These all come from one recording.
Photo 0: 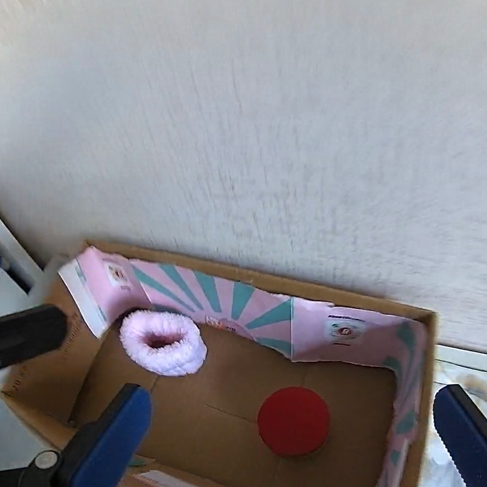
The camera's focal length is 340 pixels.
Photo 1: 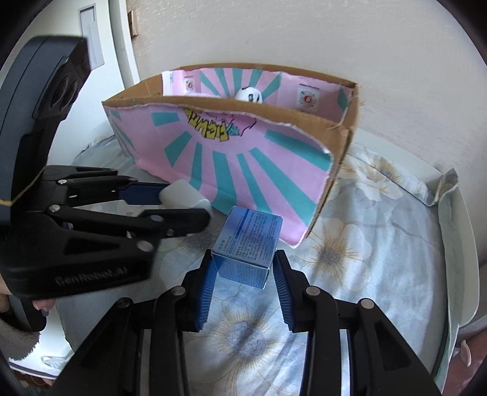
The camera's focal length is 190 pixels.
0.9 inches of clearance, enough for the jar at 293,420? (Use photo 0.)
nope

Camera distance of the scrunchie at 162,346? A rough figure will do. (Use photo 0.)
It's about 11 inches away.

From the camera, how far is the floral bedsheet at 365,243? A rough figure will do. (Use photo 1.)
About 5 inches from the camera.

